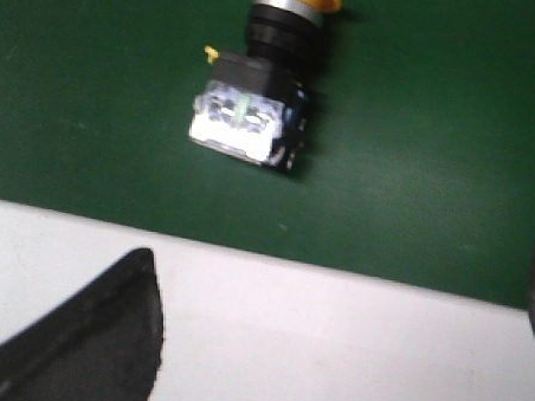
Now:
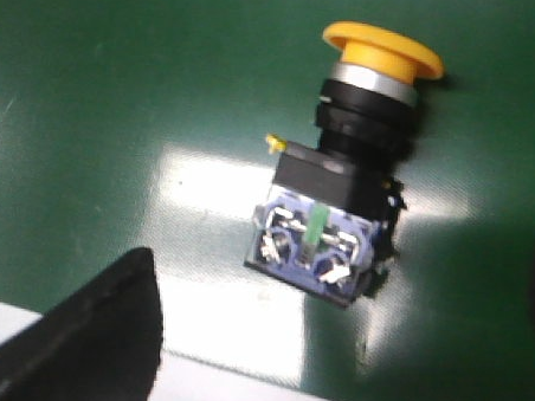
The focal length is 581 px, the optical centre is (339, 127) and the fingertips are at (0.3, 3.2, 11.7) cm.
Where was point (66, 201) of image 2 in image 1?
[55, 121]
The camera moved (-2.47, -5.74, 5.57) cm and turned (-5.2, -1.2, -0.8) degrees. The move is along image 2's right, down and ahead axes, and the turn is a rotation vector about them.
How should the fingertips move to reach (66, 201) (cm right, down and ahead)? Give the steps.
Match in image 1: (55, 121)
Lens distortion: small
With the camera's turn undone = (55, 121) rotated by (5.2, 1.2, 0.8) degrees = (69, 65)
Shift in y = 65 - 201 = -136 px
Pixels from centre = 65 - 127 = -62 px
Depth = (focal length * move down - pixels from centre * move ahead) / shift = (581 * (-5.74) - (-62) * 5.57) / (-136) = (-3334.94 - (-345.34)) / (-136) = -2989.6 / (-136) = 22.0 cm
Right of the camera = (x - centre x) * depth / focal length = (66 - 339) * 22.0 / 581 = -10.3 cm
Down from the camera = (y - centre y) * depth / focal length = (201 - 127) * 22.0 / 581 = 2.8 cm
From the fingertips = (right, down, depth) - fingertips = (-10.3, 2.8, 22.0) - (0.3, 3.2, 11.7) = (-10.6, -0.4, 10.3) cm
Would closing now pinch that exact spot? no
